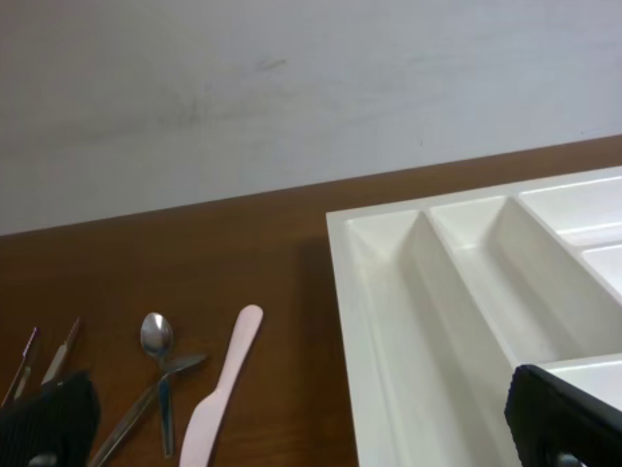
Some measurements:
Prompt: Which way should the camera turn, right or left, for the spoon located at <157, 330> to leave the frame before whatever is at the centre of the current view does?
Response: right

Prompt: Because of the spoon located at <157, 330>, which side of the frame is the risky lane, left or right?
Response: left

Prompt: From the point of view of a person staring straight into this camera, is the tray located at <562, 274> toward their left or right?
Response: left

